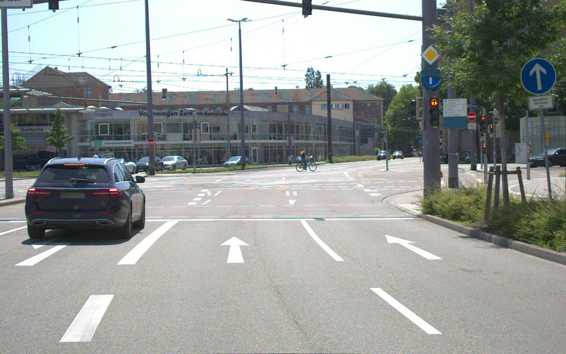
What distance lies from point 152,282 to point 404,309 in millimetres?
3446

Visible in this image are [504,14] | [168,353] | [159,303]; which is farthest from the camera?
[504,14]

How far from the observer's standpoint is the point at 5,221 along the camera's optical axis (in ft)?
77.1

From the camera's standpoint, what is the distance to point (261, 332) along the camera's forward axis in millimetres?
8724

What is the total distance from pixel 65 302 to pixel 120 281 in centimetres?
173

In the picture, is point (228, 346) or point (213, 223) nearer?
point (228, 346)

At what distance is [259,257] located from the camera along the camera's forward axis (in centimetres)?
1534

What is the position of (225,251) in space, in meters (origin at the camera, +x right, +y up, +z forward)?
(-0.89, -1.25, 16.27)

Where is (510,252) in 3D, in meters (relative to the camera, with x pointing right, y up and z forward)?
(3.65, -1.25, 16.07)

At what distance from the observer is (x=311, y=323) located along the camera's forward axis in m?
9.29

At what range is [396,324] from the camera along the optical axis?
30.5ft

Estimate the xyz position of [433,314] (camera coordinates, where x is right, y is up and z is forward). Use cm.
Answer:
(149, -136, 986)

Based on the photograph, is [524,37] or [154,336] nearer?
[154,336]

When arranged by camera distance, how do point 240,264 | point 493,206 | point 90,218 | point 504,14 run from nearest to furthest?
1. point 240,264
2. point 90,218
3. point 504,14
4. point 493,206

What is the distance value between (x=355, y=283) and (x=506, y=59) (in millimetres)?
8207

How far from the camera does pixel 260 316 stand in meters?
9.75

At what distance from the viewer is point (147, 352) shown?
7.96 metres

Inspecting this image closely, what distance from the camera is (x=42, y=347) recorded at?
809 cm

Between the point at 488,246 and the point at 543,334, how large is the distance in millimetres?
8654

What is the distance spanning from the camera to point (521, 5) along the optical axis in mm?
20126

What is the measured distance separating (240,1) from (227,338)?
66.3 ft

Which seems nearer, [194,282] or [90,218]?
[194,282]

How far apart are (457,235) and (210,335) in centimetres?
1181
